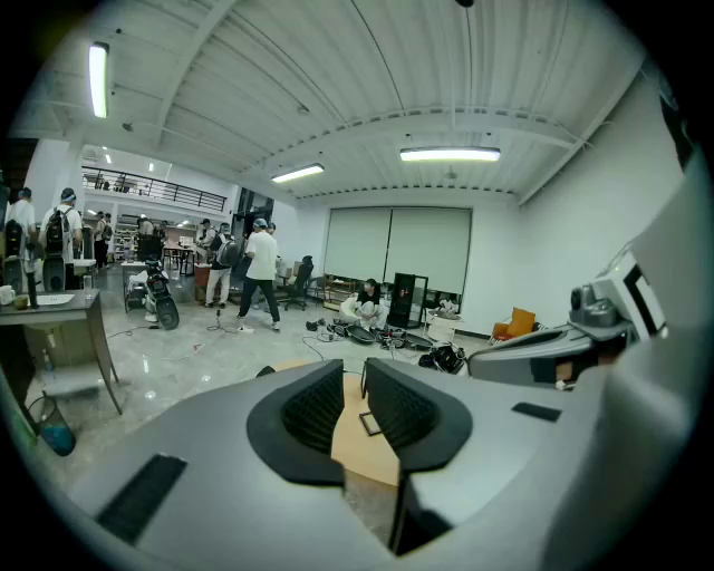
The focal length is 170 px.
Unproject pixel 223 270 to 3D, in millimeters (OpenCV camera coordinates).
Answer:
(-2227, -191, 2438)

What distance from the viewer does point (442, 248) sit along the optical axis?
3182 millimetres

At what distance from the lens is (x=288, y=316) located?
112.42 inches

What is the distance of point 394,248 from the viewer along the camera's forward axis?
360.0 centimetres

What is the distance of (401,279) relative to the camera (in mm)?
3064

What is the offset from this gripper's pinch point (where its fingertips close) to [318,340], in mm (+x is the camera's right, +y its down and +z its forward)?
(-493, 735, 2036)

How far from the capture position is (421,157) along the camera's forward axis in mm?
1638

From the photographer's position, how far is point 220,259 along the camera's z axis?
226.0 centimetres

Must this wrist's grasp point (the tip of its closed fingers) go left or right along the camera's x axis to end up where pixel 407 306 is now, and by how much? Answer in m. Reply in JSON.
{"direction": "right", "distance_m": 0.967}

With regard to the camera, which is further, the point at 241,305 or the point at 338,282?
the point at 338,282

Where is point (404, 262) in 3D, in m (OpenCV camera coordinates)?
(1.064, -0.412, 3.526)

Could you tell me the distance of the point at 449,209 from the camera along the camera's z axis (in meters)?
3.063

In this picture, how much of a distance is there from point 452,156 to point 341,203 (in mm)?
2828

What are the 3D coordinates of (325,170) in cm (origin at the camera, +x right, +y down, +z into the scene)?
(-55.2, -208.0, 277.4)

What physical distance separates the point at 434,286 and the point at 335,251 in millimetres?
2516

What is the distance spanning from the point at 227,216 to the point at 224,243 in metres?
3.135

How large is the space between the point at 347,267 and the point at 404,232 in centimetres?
157.1

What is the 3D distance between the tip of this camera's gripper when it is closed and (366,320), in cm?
262.1

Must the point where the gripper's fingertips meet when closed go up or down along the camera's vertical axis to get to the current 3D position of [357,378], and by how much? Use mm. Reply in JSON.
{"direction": "down", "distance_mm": 484}

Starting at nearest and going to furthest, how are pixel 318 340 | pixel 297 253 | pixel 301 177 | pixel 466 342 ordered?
pixel 318 340
pixel 466 342
pixel 301 177
pixel 297 253

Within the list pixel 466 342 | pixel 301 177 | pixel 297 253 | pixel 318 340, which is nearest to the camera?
pixel 318 340

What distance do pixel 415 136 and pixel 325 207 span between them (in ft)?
9.449

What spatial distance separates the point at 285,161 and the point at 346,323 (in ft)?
9.894

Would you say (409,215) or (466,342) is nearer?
(466,342)

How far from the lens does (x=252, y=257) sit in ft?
6.792

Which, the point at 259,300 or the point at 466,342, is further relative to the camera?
the point at 259,300

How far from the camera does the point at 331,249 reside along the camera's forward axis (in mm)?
4309
